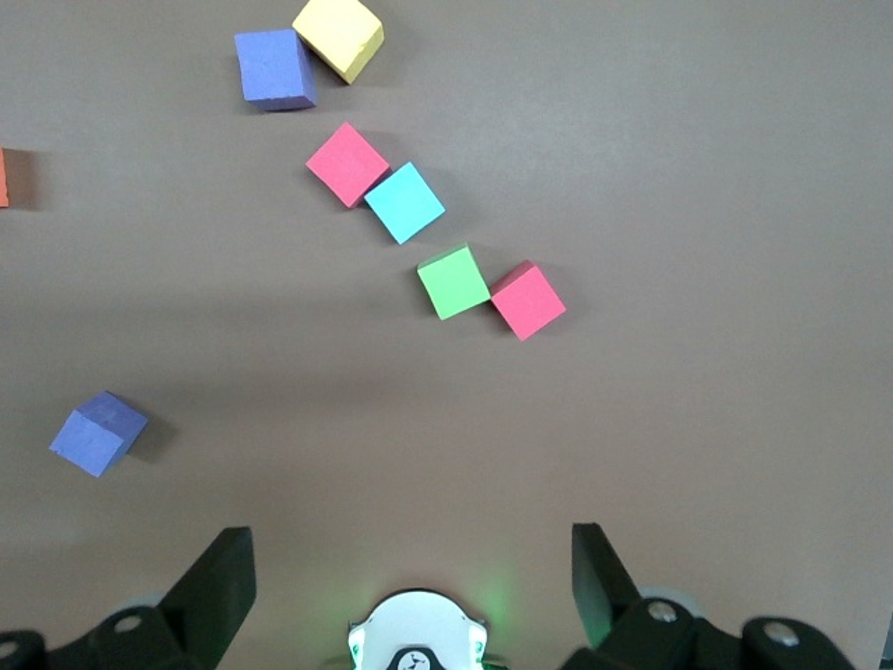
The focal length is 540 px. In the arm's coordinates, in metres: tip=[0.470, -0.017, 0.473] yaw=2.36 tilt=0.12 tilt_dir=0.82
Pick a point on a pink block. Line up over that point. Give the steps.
Pink block: at (528, 303)
Spot straight below the gripper: (433, 300)
Error right in the image ≈ 0.100 m
Error up in the image ≈ -0.005 m
Image right, in the arm's axes = (cos(yaw), sin(yaw)) = (cos(2.36), sin(2.36)) = (-0.710, 0.704)
Image up, in the arm's axes = (-sin(yaw), cos(yaw)) = (-0.704, -0.710)
Move = error right × image right + error up × image up = 0.100 × (-0.710, 0.704) + (-0.005) × (-0.704, -0.710) = (-0.067, 0.074) m
Target = tip + move = (0.470, -0.017) + (-0.067, 0.074) = (0.403, 0.057) m
Distance to move = √((-0.067)² + 0.074²) = 0.100 m
Lined up to begin with (within 0.02 m)? 0.100 ≥ 0.02, so no
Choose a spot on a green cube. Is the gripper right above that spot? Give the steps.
Green cube: at (451, 278)
Spot straight below the gripper: (433, 300)
Error right in the image ≈ 0.018 m
Error up in the image ≈ 0.024 m
Image right, in the arm's axes = (cos(yaw), sin(yaw)) = (cos(2.36), sin(2.36)) = (-0.710, 0.704)
Image up, in the arm's axes = (-sin(yaw), cos(yaw)) = (-0.704, -0.710)
Move = error right × image right + error up × image up = 0.018 × (-0.710, 0.704) + 0.024 × (-0.704, -0.710) = (-0.030, -0.004) m
Target = tip + move = (0.470, -0.017) + (-0.030, -0.004) = (0.440, -0.021) m
Distance to move = √((-0.030)² + (-0.004)²) = 0.030 m
Lined up (within 0.02 m)? 0.030 ≥ 0.02, so no
